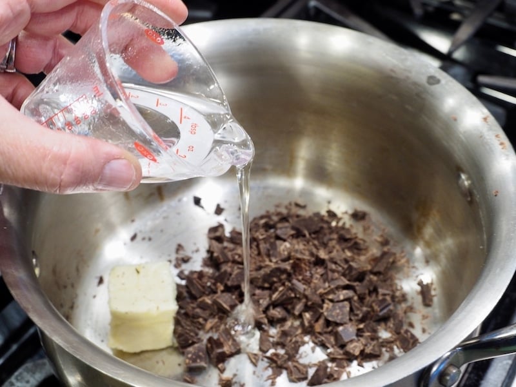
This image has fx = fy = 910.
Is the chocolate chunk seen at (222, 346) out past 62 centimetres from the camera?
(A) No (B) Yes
(A)
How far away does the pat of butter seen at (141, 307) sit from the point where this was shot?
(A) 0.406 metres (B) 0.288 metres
(A)
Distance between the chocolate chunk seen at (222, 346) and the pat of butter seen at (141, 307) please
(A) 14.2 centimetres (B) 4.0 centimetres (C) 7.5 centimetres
(B)
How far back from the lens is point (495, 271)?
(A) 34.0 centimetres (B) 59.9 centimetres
(A)
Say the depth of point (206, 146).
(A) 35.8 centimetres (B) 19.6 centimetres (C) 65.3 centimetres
(A)
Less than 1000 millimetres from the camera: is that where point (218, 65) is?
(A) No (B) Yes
(B)
